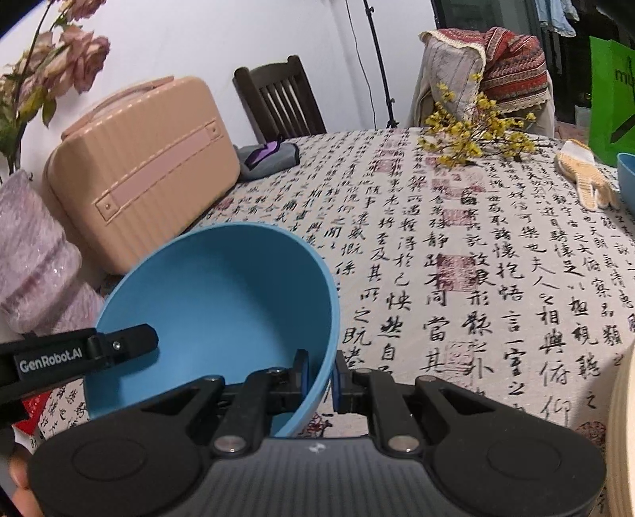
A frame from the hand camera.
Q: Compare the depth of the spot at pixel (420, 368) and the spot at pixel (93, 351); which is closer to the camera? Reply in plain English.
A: the spot at pixel (93, 351)
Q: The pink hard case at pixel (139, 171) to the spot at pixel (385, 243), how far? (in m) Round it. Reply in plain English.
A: approx 0.35 m
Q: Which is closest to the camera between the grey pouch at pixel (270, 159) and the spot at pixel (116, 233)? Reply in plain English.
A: That would be the spot at pixel (116, 233).
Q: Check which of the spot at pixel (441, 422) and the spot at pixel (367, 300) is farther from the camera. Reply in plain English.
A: The spot at pixel (367, 300), I'd say.
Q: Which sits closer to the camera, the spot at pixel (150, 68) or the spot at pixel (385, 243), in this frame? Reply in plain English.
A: The spot at pixel (385, 243) is closest.
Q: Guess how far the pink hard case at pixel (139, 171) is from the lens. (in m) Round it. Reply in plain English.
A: About 0.36 m from the camera.
